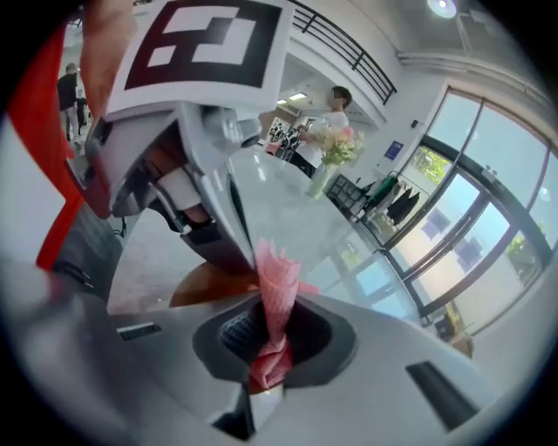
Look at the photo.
**Depth-wise, which is further back, pixel <318, 152> or pixel <380, 246>?**
Pixel <380, 246>

**I need to know: is pixel <384, 242> nearer the camera than pixel <360, 176> is? True or false?**
True

**Is pixel <284, 188> located more distant from the camera compared to pixel <401, 198>? True or false?**
False

**Give the depth of pixel <401, 193> relative to the camera. Report lengths in meters. A rough figure will do.**
2.1m

